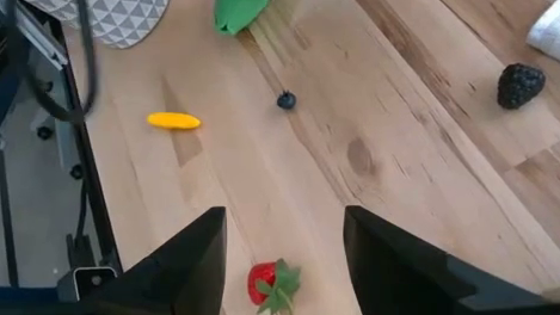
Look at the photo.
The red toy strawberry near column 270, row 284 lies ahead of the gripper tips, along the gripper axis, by 0.123m.
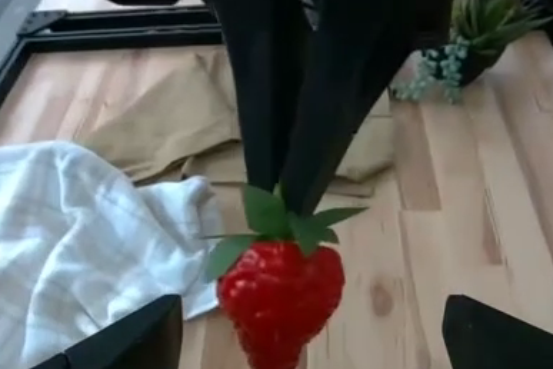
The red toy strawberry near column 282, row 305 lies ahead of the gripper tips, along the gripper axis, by 0.010m.
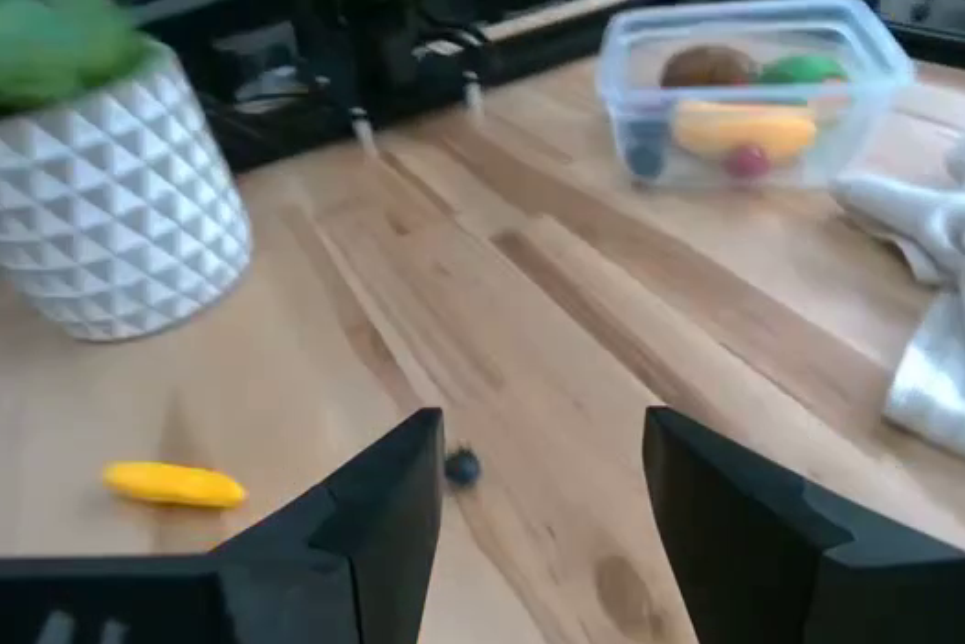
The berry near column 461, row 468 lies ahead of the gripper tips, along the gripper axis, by 0.101m.
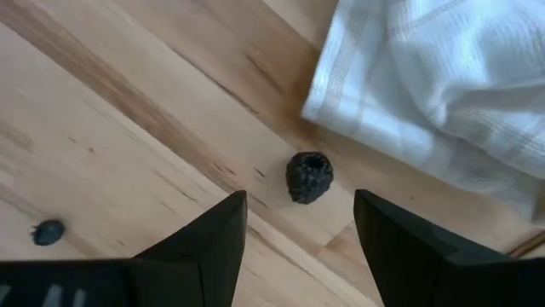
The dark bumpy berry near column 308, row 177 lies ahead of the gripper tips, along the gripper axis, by 0.019m.
